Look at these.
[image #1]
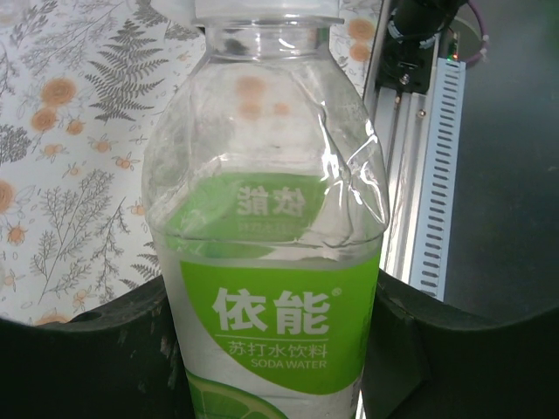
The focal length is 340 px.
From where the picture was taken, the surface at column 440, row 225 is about 40.1 cm away.
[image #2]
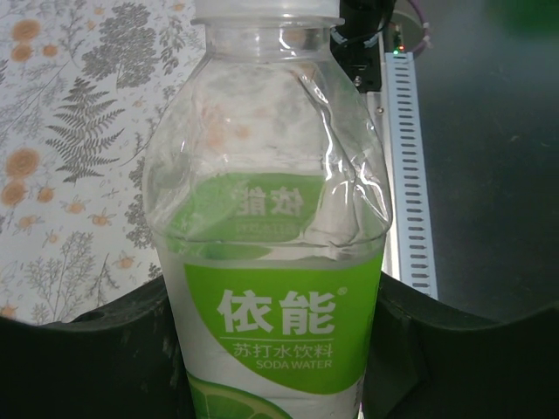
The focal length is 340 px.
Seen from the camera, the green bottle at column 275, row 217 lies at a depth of 6.9 cm.
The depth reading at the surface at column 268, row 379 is 8.1 cm.
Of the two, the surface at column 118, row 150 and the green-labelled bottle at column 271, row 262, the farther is the surface at column 118, row 150.
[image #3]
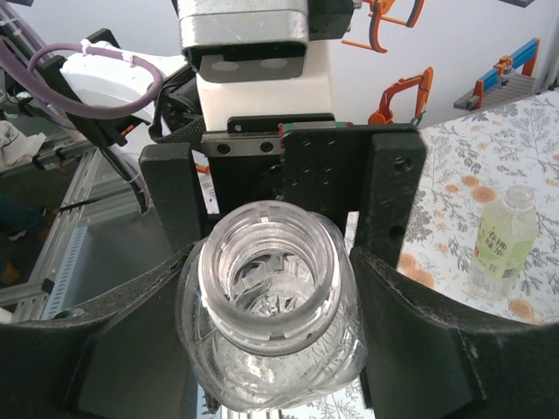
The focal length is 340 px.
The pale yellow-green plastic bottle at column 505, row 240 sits 39.9 cm from the camera.
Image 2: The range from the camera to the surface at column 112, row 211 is 40.5 cm.
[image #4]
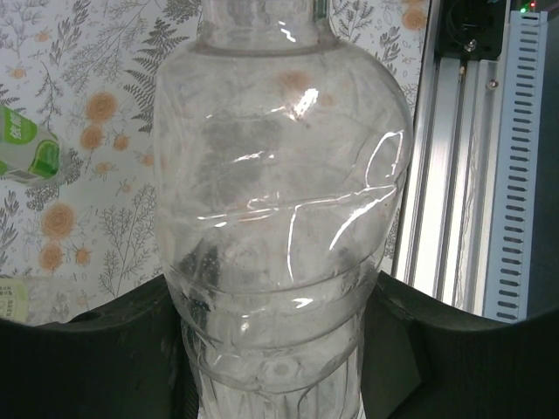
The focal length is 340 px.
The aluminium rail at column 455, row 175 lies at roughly 36.7 cm from the camera.
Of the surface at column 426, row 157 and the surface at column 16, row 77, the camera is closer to the surface at column 426, row 157.
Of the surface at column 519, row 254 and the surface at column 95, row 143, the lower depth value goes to the surface at column 519, row 254.
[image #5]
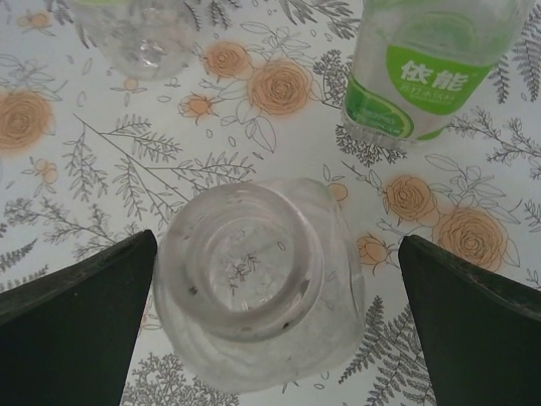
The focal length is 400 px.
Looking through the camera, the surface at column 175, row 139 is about 24.9 cm away.
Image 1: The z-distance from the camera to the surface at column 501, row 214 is 41.0 cm.
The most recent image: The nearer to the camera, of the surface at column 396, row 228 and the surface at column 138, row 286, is the surface at column 138, row 286.
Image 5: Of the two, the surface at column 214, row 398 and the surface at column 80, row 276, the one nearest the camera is the surface at column 80, row 276.
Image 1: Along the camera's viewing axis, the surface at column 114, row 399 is 6.1 cm out.
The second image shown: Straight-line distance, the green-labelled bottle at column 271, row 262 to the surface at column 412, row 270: 36.0 cm.
